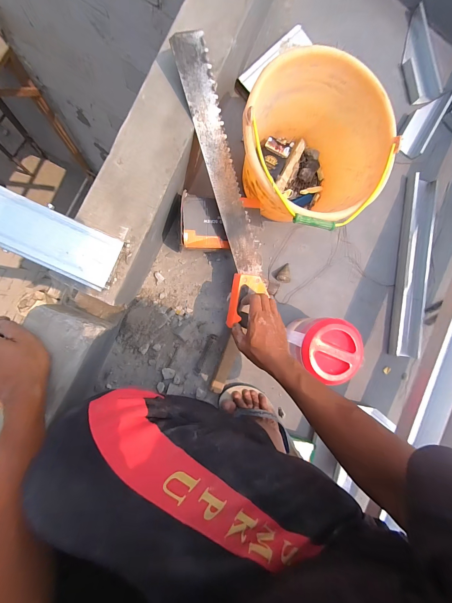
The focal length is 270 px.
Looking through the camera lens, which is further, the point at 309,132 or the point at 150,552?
the point at 309,132

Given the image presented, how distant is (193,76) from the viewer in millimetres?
422

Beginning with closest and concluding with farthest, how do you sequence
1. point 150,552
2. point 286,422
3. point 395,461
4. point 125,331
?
point 150,552 → point 395,461 → point 125,331 → point 286,422

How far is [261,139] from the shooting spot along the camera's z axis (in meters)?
0.662

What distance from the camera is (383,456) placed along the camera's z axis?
32.4cm

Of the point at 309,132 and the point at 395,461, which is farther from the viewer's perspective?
the point at 309,132

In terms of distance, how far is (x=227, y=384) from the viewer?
0.659 m

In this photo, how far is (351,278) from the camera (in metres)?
0.730

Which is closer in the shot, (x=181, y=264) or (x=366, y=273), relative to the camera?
(x=181, y=264)

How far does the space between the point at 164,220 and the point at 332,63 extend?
425 millimetres

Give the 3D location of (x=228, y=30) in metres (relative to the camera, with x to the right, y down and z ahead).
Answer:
(0.004, -0.453, 0.447)

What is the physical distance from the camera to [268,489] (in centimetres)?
30.1

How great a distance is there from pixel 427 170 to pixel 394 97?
0.756 feet

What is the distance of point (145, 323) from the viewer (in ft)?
2.048

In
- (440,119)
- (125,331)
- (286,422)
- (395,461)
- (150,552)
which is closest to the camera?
(150,552)

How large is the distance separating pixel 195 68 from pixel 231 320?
1.471ft

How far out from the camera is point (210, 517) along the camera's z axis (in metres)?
0.241

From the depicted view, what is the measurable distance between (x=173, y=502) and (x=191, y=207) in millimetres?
483

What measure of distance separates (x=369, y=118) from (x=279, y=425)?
0.693 m

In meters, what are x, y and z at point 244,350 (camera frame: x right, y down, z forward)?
(0.034, 0.090, 0.490)

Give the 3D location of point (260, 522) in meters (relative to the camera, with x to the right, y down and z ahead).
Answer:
(0.035, 0.225, 0.273)

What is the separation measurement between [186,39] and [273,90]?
0.648 feet

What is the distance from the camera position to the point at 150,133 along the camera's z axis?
0.434m
